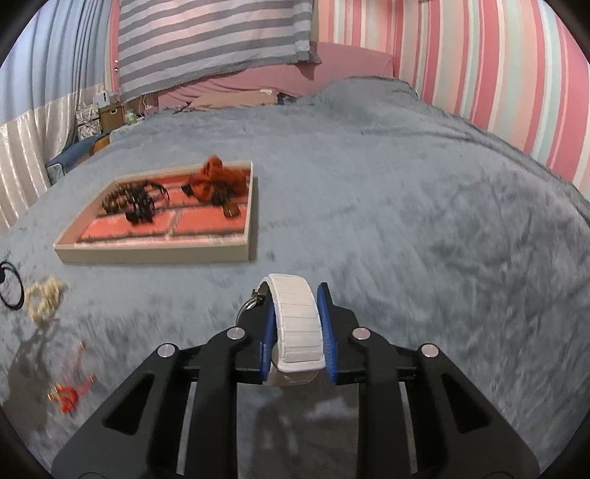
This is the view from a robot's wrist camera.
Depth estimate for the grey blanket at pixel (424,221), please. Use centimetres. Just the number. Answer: 29.8
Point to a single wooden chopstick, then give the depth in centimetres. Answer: single wooden chopstick not visible
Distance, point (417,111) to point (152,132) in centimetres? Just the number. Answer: 129.6
